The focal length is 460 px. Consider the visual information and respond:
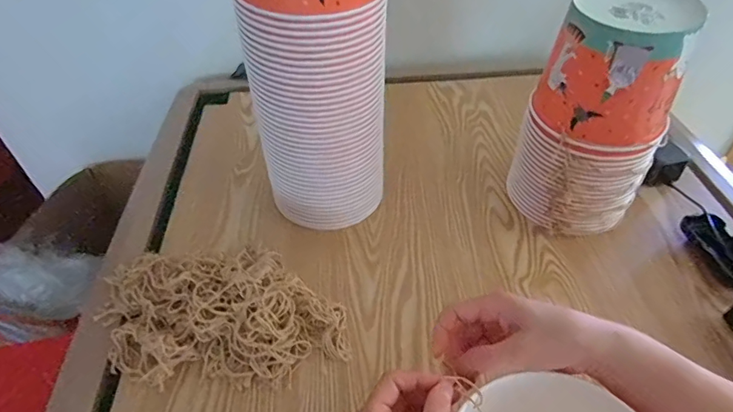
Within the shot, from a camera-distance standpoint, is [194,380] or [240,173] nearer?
[194,380]

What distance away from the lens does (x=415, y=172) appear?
718 mm

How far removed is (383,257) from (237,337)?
211mm

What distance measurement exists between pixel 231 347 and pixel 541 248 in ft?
1.342

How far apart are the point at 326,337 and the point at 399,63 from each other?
76.3 cm

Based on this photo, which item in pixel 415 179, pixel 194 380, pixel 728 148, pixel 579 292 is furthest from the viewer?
pixel 728 148

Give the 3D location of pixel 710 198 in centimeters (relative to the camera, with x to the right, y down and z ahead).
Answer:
(49.6, -1.1, 66.3)

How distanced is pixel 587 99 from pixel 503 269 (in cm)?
22.9

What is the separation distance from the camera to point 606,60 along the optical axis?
0.467 metres

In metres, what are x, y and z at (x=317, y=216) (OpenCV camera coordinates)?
(-0.066, 0.014, 0.622)

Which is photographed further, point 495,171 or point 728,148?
point 728,148

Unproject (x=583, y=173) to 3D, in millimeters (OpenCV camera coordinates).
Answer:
(261, -39, 552)

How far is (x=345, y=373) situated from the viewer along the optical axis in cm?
49.6

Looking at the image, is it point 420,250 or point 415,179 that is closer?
point 420,250

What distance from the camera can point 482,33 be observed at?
1012mm

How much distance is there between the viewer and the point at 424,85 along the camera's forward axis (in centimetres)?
88.2

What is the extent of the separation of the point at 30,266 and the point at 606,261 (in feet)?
3.174

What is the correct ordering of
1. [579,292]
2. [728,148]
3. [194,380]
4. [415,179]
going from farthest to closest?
[728,148], [415,179], [579,292], [194,380]

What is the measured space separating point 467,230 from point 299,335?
0.271m

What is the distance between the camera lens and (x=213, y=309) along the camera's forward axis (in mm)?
502

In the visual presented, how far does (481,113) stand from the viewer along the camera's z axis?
821 mm

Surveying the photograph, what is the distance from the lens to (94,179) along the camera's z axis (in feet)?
3.495

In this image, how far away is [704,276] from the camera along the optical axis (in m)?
0.573
